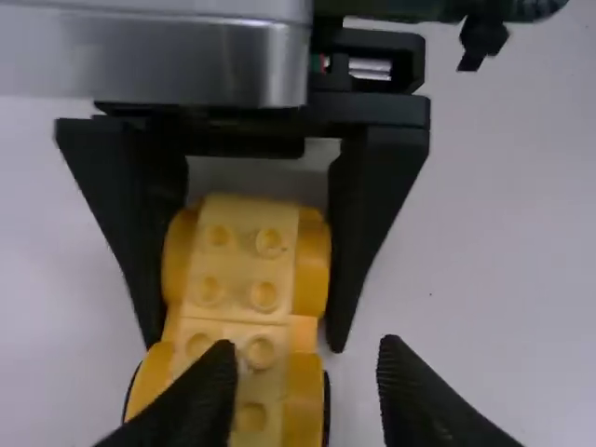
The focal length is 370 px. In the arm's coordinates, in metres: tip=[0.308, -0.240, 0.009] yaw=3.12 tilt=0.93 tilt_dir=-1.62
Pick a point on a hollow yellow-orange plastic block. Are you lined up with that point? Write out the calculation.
Hollow yellow-orange plastic block: at (245, 267)
Going straight down, the gripper lands at: (306, 363)
Gap right in the picture ≈ -0.019 m
Gap up in the picture ≈ 0.026 m
Picture right, in the arm's axes = (cos(yaw), sin(yaw)) = (cos(3.12), sin(3.12)) = (-1.000, 0.022)
Picture up, in the arm's axes = (-sin(yaw), cos(yaw)) = (-0.022, -1.000)
Move = gap right × picture right + gap up × picture up = -0.019 × (-1.000, 0.022) + 0.026 × (-0.022, -1.000) = (0.018, -0.026) m
New position = tip + move = (0.308, -0.240) + (0.018, -0.026) = (0.326, -0.266) m
Length of the move = √(0.018² + (-0.026)²) = 0.032 m
Lined up (within 0.02 m)? 0.032 ≥ 0.02, so no
